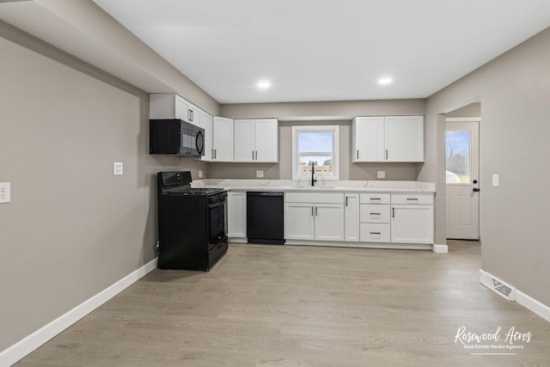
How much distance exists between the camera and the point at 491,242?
9.05 ft

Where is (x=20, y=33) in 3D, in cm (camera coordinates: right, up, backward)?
(-165, 97, -169)

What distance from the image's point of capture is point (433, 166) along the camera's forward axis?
4.00m

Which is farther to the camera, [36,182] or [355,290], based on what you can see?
[355,290]

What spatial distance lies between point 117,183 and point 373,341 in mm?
2617

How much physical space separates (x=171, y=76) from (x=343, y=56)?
1912mm

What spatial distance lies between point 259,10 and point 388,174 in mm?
3571

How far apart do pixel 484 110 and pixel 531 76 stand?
0.62m

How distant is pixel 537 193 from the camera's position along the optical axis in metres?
2.20

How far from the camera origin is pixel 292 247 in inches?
165

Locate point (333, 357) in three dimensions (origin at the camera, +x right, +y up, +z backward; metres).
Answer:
(0.38, -1.11, -1.68)

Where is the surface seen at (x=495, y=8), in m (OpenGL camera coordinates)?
(1.60, 1.27, -1.90)

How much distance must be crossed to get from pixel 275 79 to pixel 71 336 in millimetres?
3266

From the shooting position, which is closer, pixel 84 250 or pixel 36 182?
pixel 36 182

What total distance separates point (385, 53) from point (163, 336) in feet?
10.5

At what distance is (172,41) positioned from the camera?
8.07 feet

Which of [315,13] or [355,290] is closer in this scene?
[315,13]

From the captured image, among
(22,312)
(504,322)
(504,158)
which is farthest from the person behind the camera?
(504,158)

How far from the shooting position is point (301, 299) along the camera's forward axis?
8.01 feet

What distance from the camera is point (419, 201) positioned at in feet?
13.1

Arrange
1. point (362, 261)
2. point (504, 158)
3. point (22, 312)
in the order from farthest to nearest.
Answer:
point (362, 261) → point (504, 158) → point (22, 312)

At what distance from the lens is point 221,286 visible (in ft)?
8.89

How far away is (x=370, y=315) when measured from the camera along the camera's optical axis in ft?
7.14
